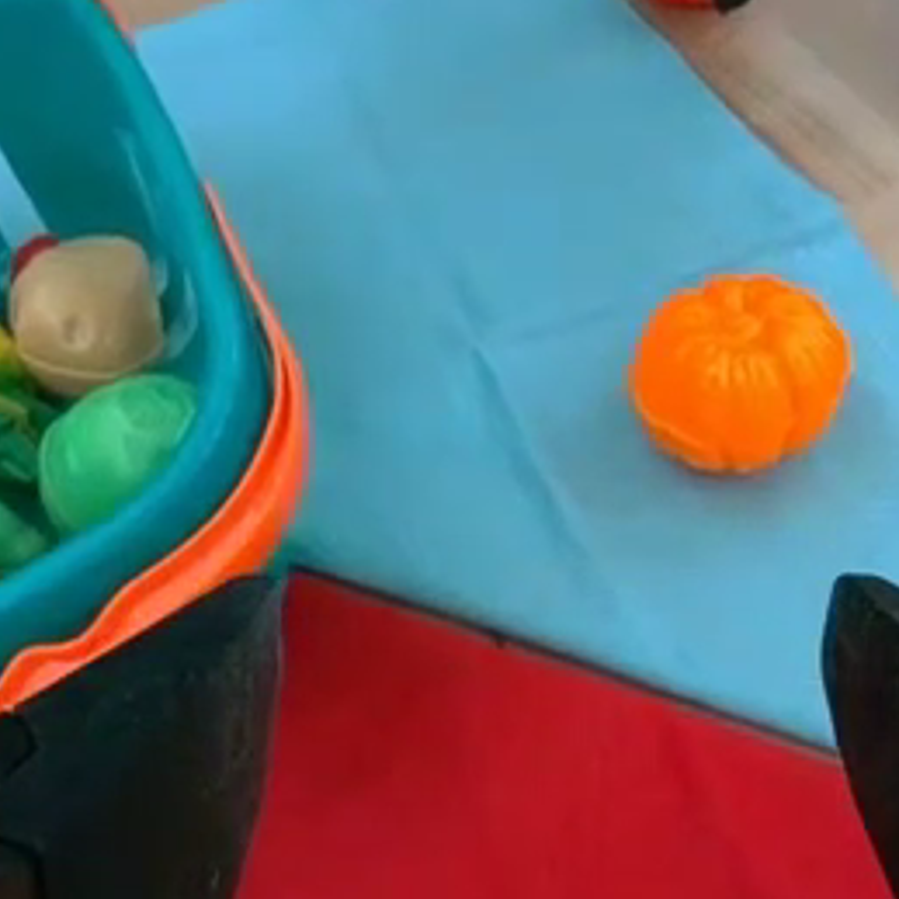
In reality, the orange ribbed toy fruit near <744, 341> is 51 mm wide.
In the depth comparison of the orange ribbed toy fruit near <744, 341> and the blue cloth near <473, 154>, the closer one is the orange ribbed toy fruit.
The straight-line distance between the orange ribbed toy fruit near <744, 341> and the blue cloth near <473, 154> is 151 mm.
